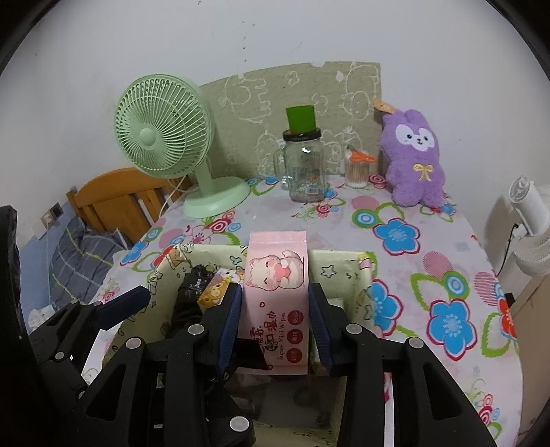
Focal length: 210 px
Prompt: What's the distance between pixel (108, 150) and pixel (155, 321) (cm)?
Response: Approximately 77.4 cm

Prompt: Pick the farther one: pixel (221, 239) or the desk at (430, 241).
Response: Pixel (221, 239)

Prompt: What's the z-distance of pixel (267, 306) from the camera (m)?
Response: Approximately 0.113 m

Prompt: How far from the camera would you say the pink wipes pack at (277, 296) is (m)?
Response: Approximately 0.115 m

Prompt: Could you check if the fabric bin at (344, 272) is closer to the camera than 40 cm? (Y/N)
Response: Y

